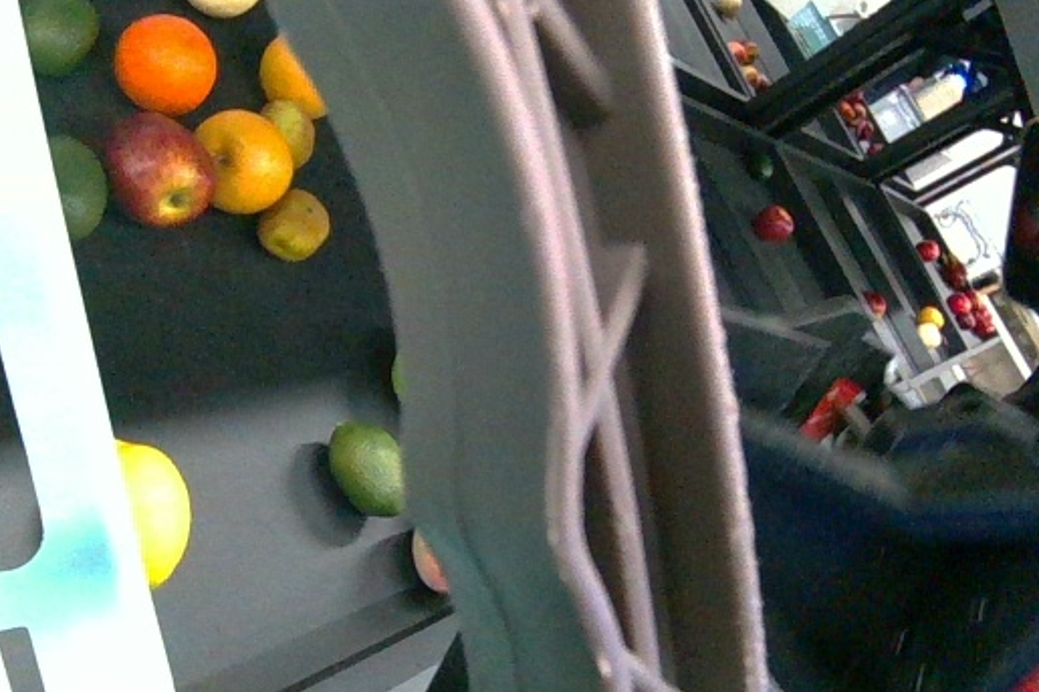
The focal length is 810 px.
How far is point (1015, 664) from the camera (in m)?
0.134
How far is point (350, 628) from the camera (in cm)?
57.8
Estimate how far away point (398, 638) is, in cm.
60.1
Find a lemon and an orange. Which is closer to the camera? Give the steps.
Lemon: pixel (154, 481), depth ≈ 45.5 cm
Orange: pixel (166, 59), depth ≈ 61.3 cm
Compare the depths: 45.5 < 61.3
Closer to the camera: lemon
